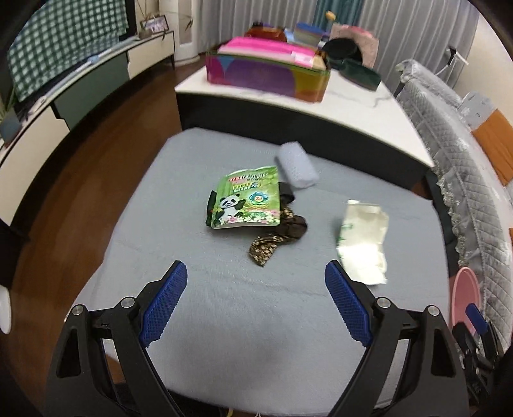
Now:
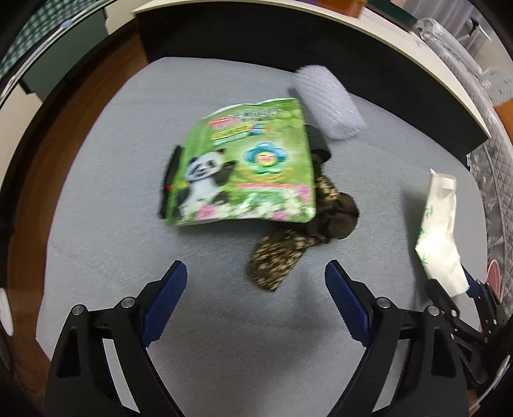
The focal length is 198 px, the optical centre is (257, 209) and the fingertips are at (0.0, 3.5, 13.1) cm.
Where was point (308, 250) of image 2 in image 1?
[279, 243]
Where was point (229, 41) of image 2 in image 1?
[239, 123]
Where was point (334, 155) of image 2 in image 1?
[297, 197]
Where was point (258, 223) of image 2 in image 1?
[255, 227]
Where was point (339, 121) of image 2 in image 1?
[299, 178]
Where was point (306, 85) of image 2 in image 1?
[284, 156]
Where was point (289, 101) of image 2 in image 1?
[272, 168]
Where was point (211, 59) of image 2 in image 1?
[227, 133]
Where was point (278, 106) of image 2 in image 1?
[266, 171]
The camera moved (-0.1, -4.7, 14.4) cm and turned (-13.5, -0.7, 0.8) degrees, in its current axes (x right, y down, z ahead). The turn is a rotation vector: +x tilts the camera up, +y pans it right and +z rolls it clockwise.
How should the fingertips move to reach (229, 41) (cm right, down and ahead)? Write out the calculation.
Match in image 1: (239, 123)
Lens distortion: too large to triangulate
Depth by eye ≈ 17.8 cm
Right of the camera ≈ -3.5 cm
Down from the camera ≈ -20.9 cm
Offset = (right, down, depth) - fingertips = (-3.5, -20.9, 17.8) - (0.0, 3.5, 13.1) = (-3.5, -24.4, 4.7) cm
Is that point where the fingertips would close? no
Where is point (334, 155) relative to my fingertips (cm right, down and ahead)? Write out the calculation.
Match in image 1: (297, 197)
Lens distortion: too large to triangulate
Depth by eye ≈ 17.5 cm
Right of the camera ≈ 7.4 cm
Down from the camera ≈ -5.3 cm
Offset = (right, down, depth) - fingertips = (7.4, -5.3, 17.5) - (0.0, 3.5, 13.1) = (7.4, -8.8, 4.4) cm
Is that point where the fingertips would close? no
